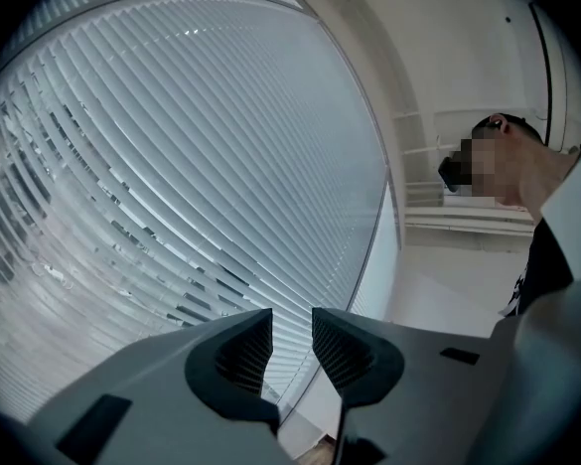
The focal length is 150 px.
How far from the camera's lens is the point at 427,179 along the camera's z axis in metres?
1.332

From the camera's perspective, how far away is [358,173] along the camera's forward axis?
525 mm

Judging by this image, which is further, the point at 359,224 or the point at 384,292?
the point at 384,292

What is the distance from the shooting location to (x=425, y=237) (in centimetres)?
146.5

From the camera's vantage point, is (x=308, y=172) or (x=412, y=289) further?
(x=412, y=289)

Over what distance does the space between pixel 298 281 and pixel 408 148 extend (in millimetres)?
1841

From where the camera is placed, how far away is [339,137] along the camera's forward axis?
0.431 metres

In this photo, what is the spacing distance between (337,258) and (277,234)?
9.54 inches

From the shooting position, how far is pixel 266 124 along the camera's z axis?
9.95 inches

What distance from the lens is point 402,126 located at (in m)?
1.137

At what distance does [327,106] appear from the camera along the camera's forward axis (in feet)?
1.258

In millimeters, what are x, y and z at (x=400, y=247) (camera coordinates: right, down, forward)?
(1125, 151, 1317)

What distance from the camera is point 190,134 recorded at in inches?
6.67

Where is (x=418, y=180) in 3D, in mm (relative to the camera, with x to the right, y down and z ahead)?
(1523, -638, 1412)

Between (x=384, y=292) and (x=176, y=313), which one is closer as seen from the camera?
(x=176, y=313)

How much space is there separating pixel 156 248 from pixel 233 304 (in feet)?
0.485

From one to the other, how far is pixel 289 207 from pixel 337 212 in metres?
0.188
